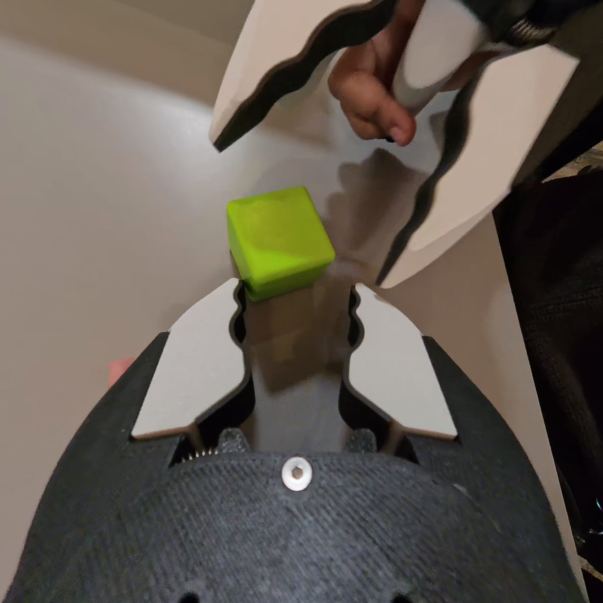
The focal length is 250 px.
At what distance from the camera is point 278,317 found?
0.150 meters

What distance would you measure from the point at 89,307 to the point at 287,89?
0.444ft

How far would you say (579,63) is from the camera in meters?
0.082

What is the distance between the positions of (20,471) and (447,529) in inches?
6.32

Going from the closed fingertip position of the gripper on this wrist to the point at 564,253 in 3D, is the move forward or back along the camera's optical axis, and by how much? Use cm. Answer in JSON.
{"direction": "forward", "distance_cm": 8.2}

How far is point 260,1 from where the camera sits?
84mm

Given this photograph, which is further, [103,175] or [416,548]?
[103,175]

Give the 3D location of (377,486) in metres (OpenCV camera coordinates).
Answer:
(0.015, 0.035, 0.048)

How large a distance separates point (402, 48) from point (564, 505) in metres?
0.288

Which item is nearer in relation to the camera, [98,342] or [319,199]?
[98,342]

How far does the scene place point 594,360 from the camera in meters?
0.199

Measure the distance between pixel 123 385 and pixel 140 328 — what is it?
2.70 inches

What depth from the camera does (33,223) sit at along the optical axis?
130 millimetres

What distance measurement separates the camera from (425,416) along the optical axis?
6.4 cm

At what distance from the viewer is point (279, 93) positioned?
3.86 inches

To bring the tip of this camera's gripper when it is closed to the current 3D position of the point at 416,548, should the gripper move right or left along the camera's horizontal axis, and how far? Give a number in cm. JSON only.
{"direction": "right", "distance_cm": 2.0}

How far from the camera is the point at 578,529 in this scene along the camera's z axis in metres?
0.231

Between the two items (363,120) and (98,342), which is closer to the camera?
(98,342)

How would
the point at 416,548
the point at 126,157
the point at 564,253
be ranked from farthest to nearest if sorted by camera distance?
the point at 564,253
the point at 126,157
the point at 416,548

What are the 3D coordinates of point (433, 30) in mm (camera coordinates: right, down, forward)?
(54, -111, 104)

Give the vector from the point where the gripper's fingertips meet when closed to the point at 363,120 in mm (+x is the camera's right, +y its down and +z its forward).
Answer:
(39, -100, 9)

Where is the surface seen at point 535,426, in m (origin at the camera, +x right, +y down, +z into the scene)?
(0.161, 0.086, 0.174)

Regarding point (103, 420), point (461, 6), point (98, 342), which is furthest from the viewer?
point (98, 342)

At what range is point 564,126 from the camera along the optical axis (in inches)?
3.38

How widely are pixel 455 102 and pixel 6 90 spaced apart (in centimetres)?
23.3

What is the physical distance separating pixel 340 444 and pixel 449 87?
0.207 meters

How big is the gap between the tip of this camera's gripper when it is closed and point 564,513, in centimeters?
22.5
